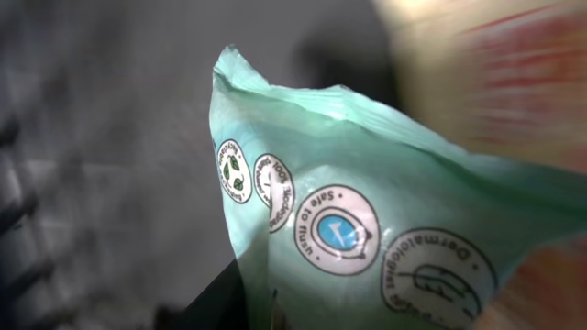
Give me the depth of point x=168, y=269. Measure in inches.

I'd say 5.8 inches.

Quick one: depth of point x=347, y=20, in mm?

I'd estimate 109 millimeters.

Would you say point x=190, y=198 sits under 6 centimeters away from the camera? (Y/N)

N

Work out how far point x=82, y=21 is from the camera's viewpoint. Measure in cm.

Around 11.7 centimeters.

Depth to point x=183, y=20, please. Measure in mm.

Looks like 114 millimeters.

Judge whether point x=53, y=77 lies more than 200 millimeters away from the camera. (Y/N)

N

